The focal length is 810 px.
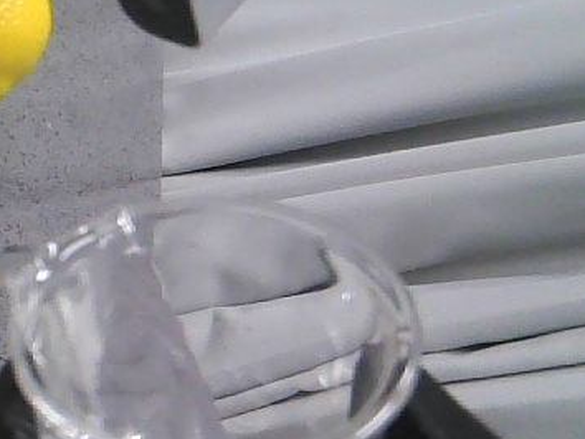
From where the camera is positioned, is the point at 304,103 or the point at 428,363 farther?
the point at 304,103

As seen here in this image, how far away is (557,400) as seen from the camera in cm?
54.9

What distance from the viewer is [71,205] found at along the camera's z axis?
20.14 inches

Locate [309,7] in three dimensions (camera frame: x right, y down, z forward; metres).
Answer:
(0.016, -0.200, 0.762)

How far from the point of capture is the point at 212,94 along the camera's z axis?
28.27 inches

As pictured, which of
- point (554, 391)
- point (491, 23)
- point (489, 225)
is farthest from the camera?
point (491, 23)

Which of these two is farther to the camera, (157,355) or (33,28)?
(33,28)

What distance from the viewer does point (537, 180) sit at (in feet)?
1.995

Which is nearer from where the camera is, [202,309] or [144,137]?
[202,309]

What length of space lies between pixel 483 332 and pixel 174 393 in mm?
488

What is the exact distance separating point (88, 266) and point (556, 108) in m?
0.625

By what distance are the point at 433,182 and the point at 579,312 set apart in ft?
0.442

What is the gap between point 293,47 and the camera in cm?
72.9

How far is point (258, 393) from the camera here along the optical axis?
119 millimetres

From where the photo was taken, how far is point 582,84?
0.660 m

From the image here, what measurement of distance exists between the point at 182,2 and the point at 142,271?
0.069 meters

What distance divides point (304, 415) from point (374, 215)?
0.518m

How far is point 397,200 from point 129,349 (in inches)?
20.72

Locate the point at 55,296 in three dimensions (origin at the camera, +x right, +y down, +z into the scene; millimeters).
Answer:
(-29, 10, 99)

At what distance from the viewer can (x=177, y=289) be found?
11.2 centimetres

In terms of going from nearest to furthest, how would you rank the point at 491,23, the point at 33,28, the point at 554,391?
the point at 33,28, the point at 554,391, the point at 491,23

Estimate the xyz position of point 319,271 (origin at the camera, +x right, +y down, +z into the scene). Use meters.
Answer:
(0.004, 0.007, 0.110)

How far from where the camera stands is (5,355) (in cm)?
41.3
